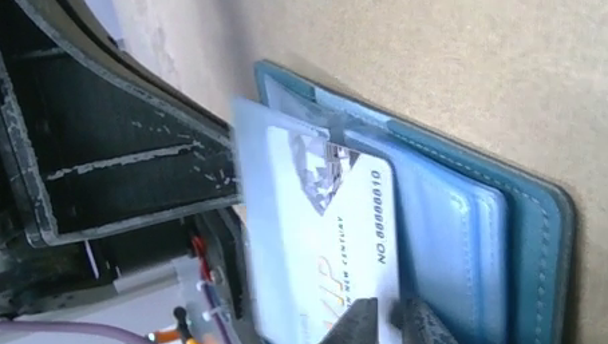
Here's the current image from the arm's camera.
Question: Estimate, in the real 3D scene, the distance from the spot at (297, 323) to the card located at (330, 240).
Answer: 50 millimetres.

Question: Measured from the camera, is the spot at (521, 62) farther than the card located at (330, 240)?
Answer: No.

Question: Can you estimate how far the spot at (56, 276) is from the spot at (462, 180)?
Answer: 339 millimetres.

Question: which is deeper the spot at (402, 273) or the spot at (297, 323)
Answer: The spot at (297, 323).

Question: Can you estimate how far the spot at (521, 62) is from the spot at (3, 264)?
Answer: 370 millimetres.

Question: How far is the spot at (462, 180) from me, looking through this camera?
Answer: 111 millimetres.

